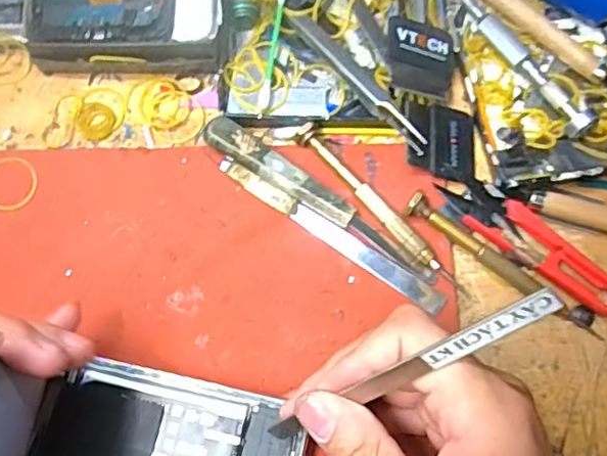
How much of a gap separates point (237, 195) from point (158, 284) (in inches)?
2.30

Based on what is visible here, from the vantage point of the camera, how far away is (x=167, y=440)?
0.25 meters

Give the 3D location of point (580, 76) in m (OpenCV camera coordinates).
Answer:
(0.145, -0.079, 0.317)

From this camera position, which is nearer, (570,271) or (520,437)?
(520,437)

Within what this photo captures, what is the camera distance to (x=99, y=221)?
0.29 m

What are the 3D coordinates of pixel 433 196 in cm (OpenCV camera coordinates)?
(6.5, -1.6, 30.1)

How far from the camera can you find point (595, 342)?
289mm

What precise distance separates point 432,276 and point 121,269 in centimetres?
15.1

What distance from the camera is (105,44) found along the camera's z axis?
298 mm

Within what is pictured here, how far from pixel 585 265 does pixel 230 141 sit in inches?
7.15

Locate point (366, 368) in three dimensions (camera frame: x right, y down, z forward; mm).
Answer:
(23, 51, 219)

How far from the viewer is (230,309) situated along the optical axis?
0.28 m

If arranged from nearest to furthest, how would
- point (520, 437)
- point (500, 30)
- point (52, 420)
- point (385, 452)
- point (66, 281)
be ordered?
point (520, 437), point (385, 452), point (52, 420), point (66, 281), point (500, 30)

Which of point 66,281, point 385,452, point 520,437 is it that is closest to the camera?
point 520,437

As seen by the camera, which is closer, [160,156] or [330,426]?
[330,426]

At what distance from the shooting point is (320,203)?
28.9 cm

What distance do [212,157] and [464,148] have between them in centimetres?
13.0

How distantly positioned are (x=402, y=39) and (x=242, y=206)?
117 millimetres

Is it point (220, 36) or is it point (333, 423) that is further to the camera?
point (220, 36)

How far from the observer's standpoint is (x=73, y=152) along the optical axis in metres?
0.30

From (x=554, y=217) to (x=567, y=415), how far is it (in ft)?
0.30

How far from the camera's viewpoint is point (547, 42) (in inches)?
12.68

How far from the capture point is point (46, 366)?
0.20 meters
